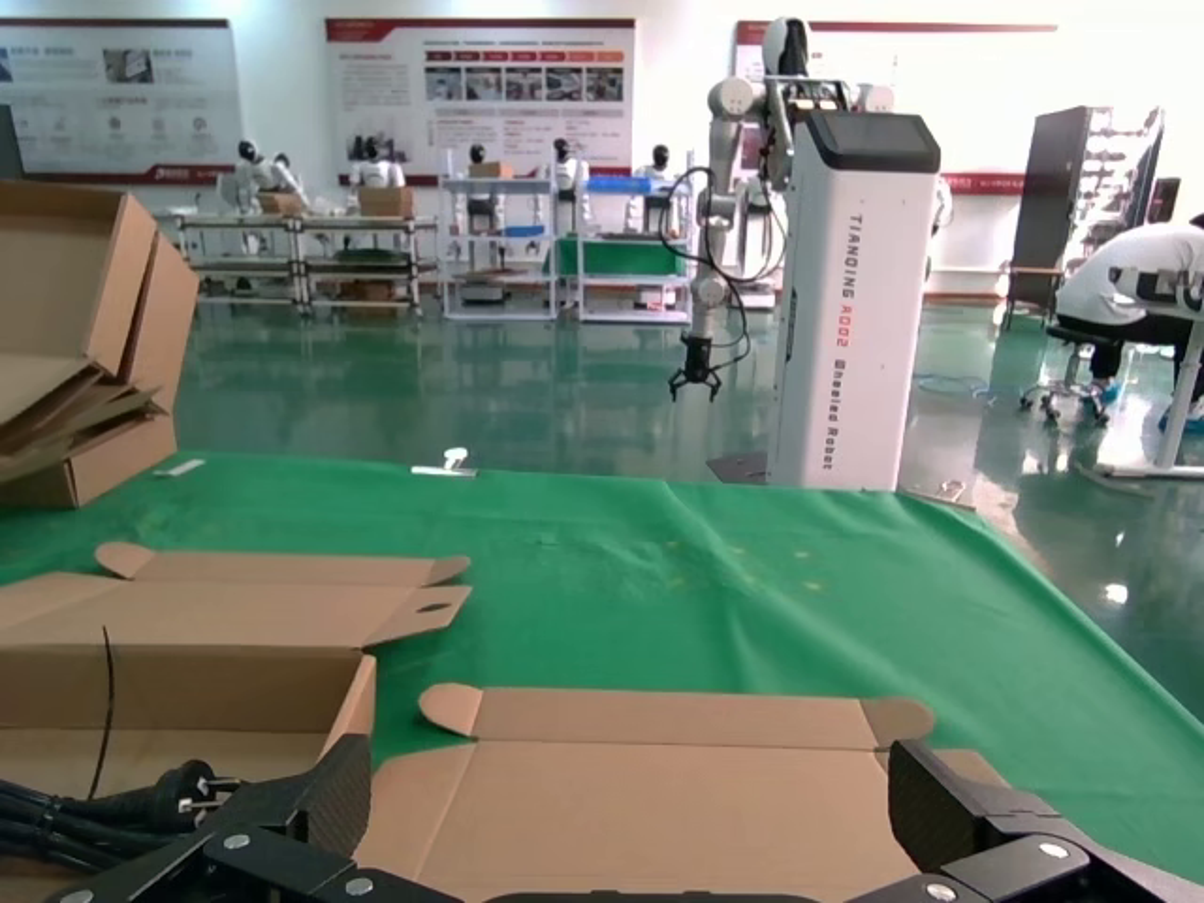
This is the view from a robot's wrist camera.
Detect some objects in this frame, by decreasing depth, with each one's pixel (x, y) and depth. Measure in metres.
1. metal shelf rack: [273, 245]; 5.893 m
2. wall poster: [422, 89]; 5.762 m
3. wall poster: [93, 100]; 5.716 m
4. white robot: [371, 170]; 5.692 m
5. white robot: [254, 174]; 5.675 m
6. open cardboard box: [269, 202]; 5.639 m
7. white robot: [478, 211]; 5.627 m
8. metal shelf rack: [676, 309]; 5.565 m
9. white robot: [572, 209]; 5.501 m
10. open cardboard box: [373, 200]; 5.481 m
11. white robot: [655, 213]; 5.353 m
12. black cabinet: [1090, 172]; 4.364 m
13. white robot: [856, 177]; 1.506 m
14. open cardboard box: [74, 260]; 0.736 m
15. open cardboard box: [72, 441]; 0.708 m
16. open cardboard box: [251, 666]; 0.422 m
17. open cardboard box: [555, 791]; 0.388 m

